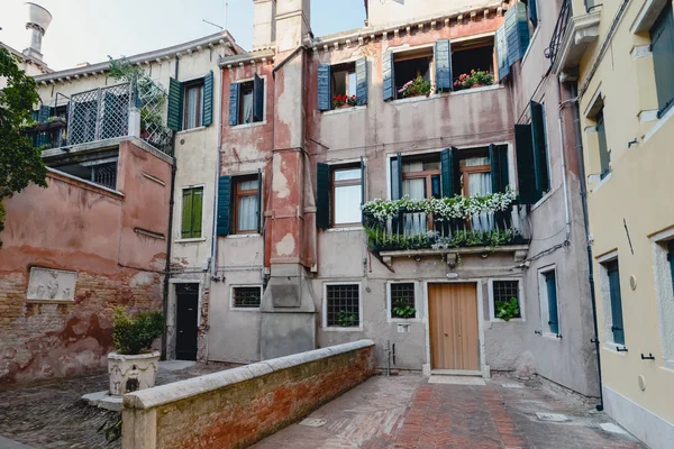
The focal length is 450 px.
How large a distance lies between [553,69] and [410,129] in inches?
168

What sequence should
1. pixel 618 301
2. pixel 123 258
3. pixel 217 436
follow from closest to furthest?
pixel 217 436, pixel 618 301, pixel 123 258

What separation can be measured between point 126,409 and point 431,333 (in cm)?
820

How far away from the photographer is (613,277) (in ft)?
21.7

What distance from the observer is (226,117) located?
45.0ft

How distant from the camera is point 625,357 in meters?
5.95

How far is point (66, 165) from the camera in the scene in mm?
13211

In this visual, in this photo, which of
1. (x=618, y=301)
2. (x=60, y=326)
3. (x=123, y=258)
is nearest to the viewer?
(x=618, y=301)

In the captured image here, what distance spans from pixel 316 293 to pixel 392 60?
657cm

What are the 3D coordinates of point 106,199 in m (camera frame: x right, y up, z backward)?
(-5.97, 0.65, -11.65)

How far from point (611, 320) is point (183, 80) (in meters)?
13.4

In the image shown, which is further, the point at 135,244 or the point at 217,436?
the point at 135,244

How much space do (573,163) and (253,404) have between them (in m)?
6.41

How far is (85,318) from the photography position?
35.6 ft

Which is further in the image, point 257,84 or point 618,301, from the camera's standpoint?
point 257,84

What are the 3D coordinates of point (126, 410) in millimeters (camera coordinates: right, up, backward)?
(-1876, -1656, -4012)

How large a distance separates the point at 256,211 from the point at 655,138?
32.6ft

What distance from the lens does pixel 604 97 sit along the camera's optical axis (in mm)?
6379

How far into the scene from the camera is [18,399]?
834 cm

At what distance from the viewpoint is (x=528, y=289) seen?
10.1 metres

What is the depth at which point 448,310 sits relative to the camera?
1102cm

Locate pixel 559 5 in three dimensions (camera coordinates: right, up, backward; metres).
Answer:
(3.95, 3.89, -7.98)

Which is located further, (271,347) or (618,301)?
(271,347)
